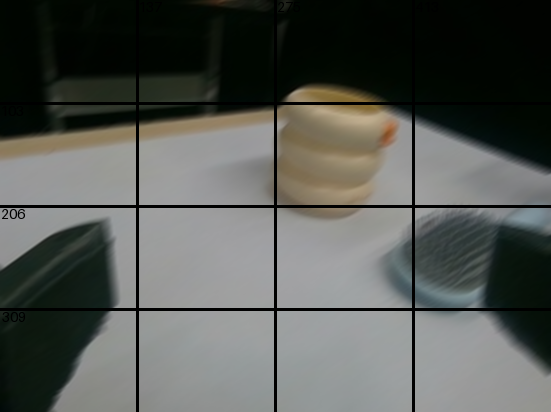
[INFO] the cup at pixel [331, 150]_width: 4 in
